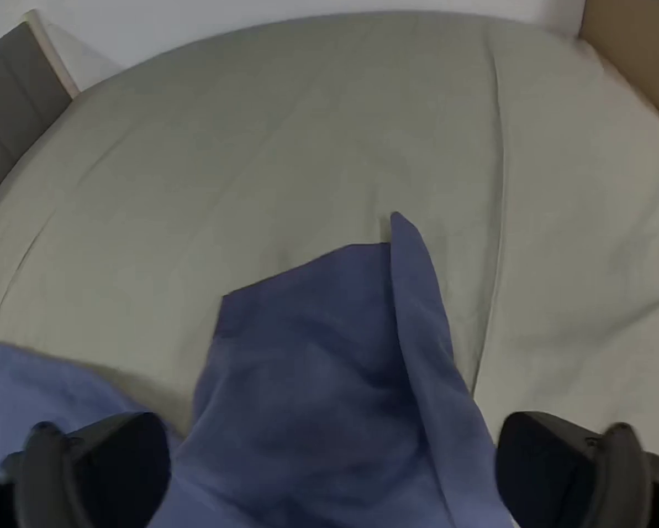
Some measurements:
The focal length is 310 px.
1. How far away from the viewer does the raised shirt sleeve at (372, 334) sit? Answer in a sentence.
The range from the camera to the raised shirt sleeve at (372, 334) is 16.4 cm.
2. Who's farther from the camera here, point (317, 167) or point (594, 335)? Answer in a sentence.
Of point (317, 167) and point (594, 335), the one sitting further away is point (317, 167).
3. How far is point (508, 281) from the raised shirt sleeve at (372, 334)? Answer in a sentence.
The 3D distance between point (508, 281) and the raised shirt sleeve at (372, 334) comes to 9.3 cm.
